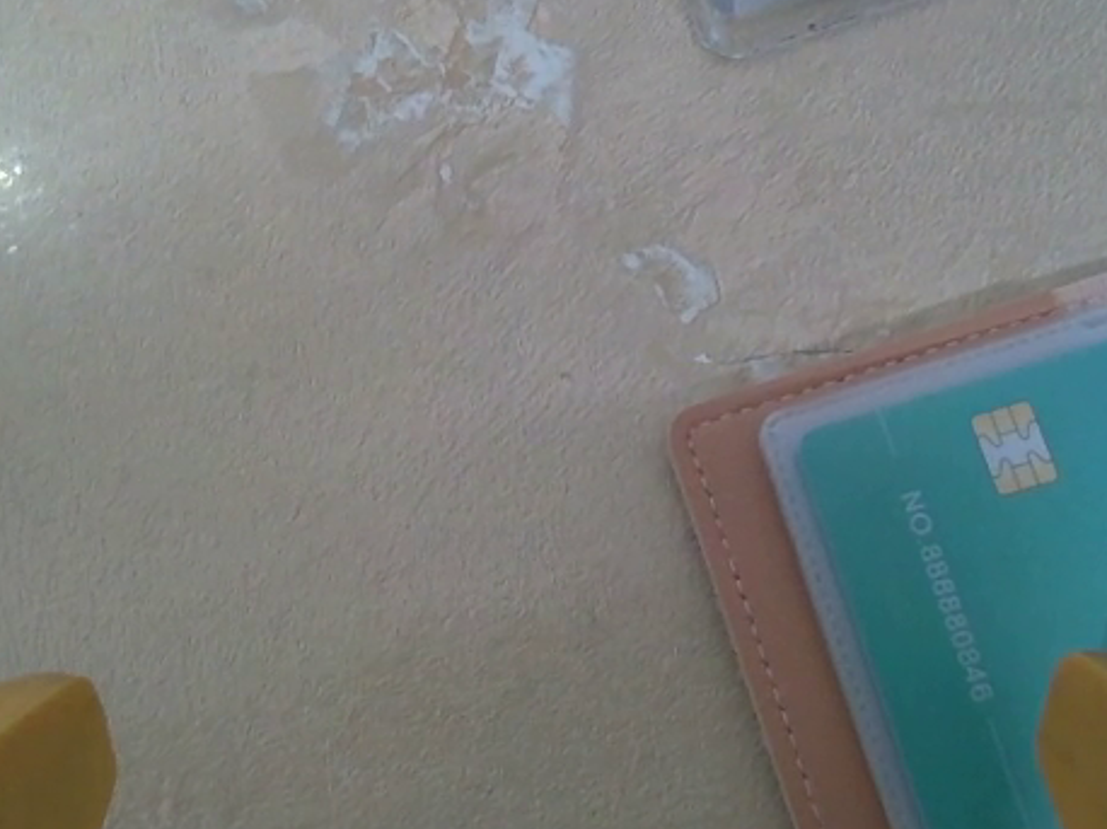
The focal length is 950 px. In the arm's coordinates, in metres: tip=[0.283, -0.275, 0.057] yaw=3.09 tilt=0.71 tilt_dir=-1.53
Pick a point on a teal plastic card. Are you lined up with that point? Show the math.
Teal plastic card: at (1026, 588)
Going straight down, the gripper lands at: (583, 675)
Error right in the picture ≈ 0.058 m
Error up in the picture ≈ 0.013 m
Picture right, in the arm's axes = (cos(yaw), sin(yaw)) = (cos(3.09), sin(3.09)) = (-0.999, 0.052)
Picture up, in the arm's axes = (-sin(yaw), cos(yaw)) = (-0.052, -0.999)
Move = error right × picture right + error up × picture up = 0.058 × (-0.999, 0.052) + 0.013 × (-0.052, -0.999) = (-0.059, -0.010) m
New position = tip + move = (0.283, -0.275) + (-0.059, -0.010) = (0.224, -0.285) m
Distance to move = √((-0.059)² + (-0.010)²) = 0.060 m
Lined up (within 0.02 m)? 0.060 ≥ 0.02, so no
